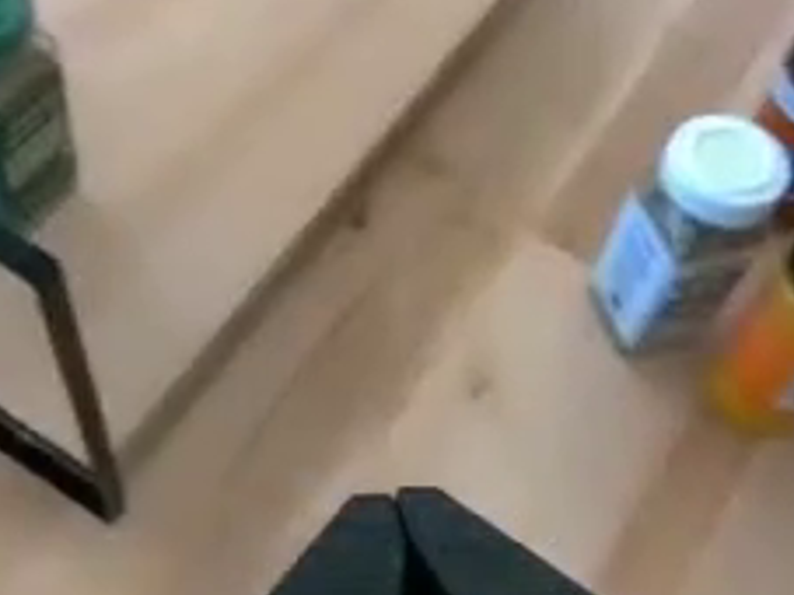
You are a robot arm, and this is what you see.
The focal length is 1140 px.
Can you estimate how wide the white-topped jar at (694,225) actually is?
5.3 centimetres
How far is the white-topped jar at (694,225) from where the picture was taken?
42.3 centimetres
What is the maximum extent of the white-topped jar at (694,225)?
10.9 centimetres
